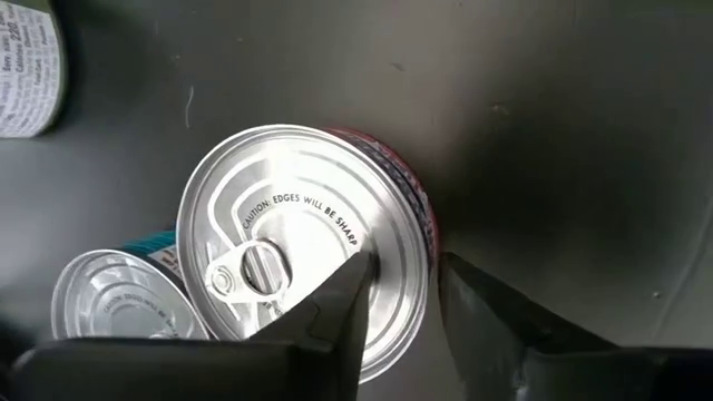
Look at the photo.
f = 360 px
1. The teal-labelled tin seen at 123,295 — depth? [cm] Return JSON.
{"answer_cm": 13}
2. Tell me the sideways distance I'd have to cover to line up with the teal-labelled tin seen at 123,295. [cm] Return JSON. Positive means right.
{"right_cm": -9}
3. fingertips to the red-sided tin seen at 306,241 under 1 cm? Return JSON.
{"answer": false}
